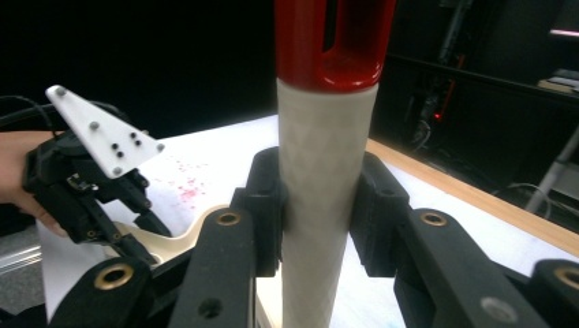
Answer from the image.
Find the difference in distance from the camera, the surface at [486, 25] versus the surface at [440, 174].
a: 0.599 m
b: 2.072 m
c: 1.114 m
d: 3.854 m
c: 1.114 m
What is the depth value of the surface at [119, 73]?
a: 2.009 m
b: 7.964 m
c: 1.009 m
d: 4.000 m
c: 1.009 m
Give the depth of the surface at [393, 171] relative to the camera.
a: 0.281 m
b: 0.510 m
b: 0.510 m
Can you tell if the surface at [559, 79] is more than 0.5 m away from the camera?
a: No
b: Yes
b: Yes
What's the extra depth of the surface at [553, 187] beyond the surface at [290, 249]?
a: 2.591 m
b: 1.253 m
b: 1.253 m
